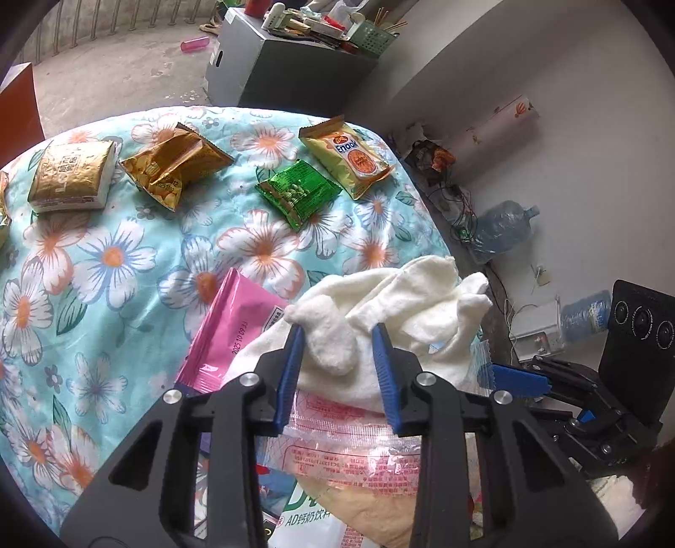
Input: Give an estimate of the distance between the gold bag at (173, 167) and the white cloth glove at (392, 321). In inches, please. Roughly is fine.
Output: 7 in.
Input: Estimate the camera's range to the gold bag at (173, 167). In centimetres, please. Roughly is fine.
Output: 15 cm.
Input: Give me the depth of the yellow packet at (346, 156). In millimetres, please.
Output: 263 mm.
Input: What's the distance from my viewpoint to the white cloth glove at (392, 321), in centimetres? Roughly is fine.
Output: 12 cm.
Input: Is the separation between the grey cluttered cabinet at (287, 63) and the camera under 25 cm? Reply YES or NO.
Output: NO.
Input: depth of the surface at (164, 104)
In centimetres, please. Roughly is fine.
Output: 68 cm.
